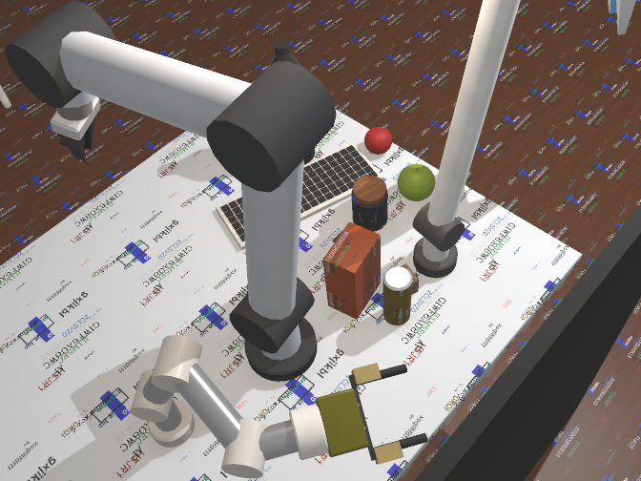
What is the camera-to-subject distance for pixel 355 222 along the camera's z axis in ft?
4.828

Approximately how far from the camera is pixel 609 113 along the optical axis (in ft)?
8.117

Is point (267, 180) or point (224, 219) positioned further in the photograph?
point (224, 219)

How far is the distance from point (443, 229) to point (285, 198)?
50.9 centimetres

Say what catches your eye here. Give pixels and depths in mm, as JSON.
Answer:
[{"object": "can", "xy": [397, 295], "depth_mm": 1243}, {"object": "box", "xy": [353, 269], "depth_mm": 1224}, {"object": "jar", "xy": [370, 202], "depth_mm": 1394}]

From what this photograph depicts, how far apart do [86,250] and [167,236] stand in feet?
0.573

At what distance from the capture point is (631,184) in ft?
7.453

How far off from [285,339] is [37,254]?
2.137 ft

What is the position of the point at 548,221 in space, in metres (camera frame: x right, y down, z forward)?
(0.734, -0.060, 2.205)

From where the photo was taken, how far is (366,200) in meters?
1.391

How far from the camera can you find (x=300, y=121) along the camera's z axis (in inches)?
29.76

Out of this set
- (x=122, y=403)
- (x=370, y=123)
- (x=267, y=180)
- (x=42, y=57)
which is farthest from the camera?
(x=370, y=123)

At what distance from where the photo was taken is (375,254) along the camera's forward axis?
128.6 cm

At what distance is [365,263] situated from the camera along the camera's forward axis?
1.256 m

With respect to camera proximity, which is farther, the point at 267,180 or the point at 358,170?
the point at 358,170

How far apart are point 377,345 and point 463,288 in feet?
0.699

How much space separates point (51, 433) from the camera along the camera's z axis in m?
1.257

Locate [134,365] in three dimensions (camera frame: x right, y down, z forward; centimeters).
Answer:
(-35.3, 23.9, 132.6)
